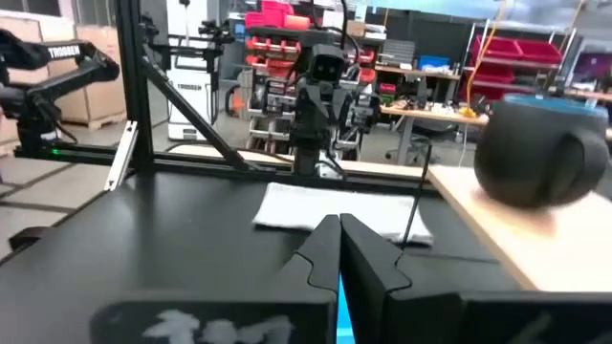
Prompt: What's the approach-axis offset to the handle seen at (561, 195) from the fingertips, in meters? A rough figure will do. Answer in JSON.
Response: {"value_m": 0.16}

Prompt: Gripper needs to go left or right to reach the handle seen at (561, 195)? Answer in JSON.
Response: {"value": "right"}

